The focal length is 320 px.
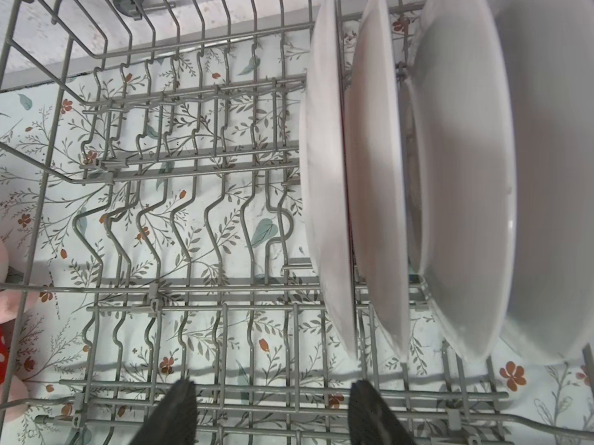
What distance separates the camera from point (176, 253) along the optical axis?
0.929 ft

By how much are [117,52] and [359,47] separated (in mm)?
323

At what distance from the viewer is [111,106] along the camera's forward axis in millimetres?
328

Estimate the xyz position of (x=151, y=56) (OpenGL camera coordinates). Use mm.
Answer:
(-161, 171, -336)

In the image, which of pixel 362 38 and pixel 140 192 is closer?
pixel 362 38

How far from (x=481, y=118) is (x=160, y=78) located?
12.75 inches

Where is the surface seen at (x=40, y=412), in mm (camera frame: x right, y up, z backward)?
(-227, -157, -266)

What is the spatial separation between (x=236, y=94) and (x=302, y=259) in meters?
0.164

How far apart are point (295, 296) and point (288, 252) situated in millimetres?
35

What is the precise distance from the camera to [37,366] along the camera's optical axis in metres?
0.275

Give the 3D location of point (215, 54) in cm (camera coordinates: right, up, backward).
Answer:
(-8.7, 16.6, -32.8)

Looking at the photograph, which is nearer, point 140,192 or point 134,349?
point 134,349

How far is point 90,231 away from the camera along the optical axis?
0.986 ft

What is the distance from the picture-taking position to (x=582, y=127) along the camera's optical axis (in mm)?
103

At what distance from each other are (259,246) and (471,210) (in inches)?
7.30

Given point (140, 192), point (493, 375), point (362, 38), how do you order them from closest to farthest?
point (362, 38)
point (493, 375)
point (140, 192)

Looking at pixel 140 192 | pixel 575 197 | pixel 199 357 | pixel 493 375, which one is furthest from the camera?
pixel 140 192

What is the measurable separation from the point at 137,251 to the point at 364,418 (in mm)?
267

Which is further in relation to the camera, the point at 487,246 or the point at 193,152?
the point at 193,152

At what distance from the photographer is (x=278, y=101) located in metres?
0.305

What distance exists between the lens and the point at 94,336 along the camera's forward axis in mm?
272

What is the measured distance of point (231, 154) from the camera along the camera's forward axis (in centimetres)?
28.9

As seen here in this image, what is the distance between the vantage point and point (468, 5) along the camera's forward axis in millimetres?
114
